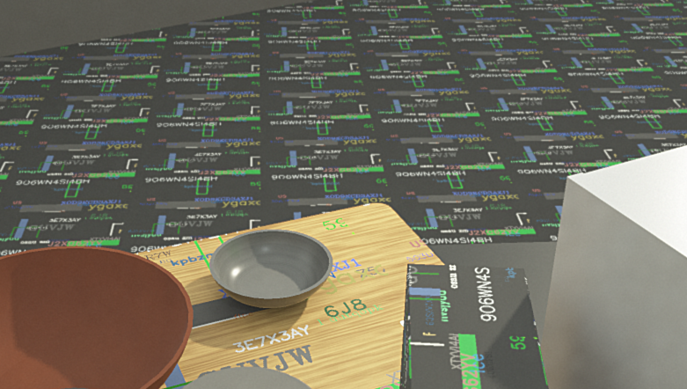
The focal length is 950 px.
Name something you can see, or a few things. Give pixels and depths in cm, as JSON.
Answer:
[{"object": "bowl", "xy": [271, 267], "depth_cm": 75.0}]

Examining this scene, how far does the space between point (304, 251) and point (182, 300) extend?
144 mm

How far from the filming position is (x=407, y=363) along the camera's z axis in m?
0.42

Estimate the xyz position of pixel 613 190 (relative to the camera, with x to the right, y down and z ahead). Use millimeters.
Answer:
(128, -2, 448)

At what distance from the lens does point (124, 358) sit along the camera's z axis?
649 millimetres

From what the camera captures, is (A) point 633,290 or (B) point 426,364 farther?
(A) point 633,290

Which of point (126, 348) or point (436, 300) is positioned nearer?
point (436, 300)

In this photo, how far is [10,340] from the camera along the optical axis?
65.7cm

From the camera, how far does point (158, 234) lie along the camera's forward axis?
243.3cm

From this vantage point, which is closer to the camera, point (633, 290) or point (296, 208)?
point (633, 290)

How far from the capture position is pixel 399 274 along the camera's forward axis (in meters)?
0.75

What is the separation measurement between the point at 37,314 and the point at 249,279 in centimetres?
15.9

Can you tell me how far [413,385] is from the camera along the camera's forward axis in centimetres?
39.3

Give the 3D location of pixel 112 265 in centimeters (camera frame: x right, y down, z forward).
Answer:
(-16.6, 5.1, 67.9)

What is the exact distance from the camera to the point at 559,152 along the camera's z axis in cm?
287.4

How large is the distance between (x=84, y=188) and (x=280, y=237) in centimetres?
198.7

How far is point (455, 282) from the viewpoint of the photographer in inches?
18.01

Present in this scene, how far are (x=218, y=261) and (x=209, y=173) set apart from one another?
201.3 cm
